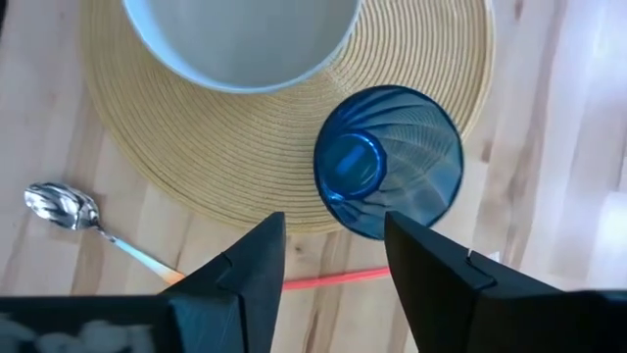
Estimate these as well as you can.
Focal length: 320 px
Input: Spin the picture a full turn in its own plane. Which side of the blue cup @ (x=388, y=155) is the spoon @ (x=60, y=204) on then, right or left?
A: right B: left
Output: B
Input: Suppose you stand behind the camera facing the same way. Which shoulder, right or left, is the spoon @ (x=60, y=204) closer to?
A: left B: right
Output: A
